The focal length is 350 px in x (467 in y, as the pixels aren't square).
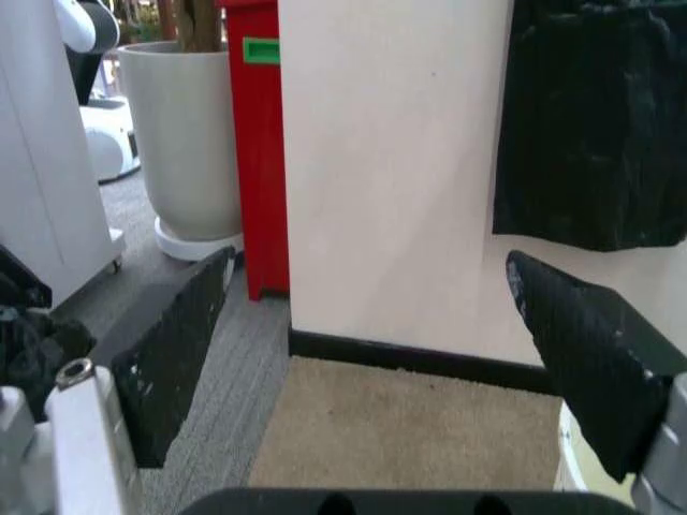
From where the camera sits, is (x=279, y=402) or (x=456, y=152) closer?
(x=456, y=152)

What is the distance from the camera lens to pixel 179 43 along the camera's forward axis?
966 millimetres

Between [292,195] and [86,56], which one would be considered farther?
[86,56]

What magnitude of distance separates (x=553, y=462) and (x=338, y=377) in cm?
44.1

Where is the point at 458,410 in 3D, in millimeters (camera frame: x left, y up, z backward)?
(-252, -240, -735)

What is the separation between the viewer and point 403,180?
66.3 cm

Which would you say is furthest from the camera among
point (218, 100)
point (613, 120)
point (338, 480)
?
point (218, 100)

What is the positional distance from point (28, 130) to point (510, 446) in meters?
1.133

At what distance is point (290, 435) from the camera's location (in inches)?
27.40

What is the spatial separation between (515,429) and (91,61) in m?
2.044

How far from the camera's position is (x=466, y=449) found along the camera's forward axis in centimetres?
67.5

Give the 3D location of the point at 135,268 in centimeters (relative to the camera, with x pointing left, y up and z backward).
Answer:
(66.7, -2.3, -113.0)

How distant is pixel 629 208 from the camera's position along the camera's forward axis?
1.741 feet

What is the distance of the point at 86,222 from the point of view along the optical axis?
3.042 ft

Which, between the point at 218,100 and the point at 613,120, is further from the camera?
the point at 218,100

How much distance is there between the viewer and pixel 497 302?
0.715m

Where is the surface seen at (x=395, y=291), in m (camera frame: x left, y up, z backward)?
(-0.119, -0.051, -0.749)

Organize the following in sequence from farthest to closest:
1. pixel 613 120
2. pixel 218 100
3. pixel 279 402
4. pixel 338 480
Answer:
pixel 218 100 > pixel 279 402 > pixel 338 480 > pixel 613 120

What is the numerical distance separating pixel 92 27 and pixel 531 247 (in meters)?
1.765

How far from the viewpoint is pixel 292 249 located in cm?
75.5

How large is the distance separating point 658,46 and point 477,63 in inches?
9.20

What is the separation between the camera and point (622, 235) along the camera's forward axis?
0.545m

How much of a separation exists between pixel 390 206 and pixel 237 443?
468 millimetres
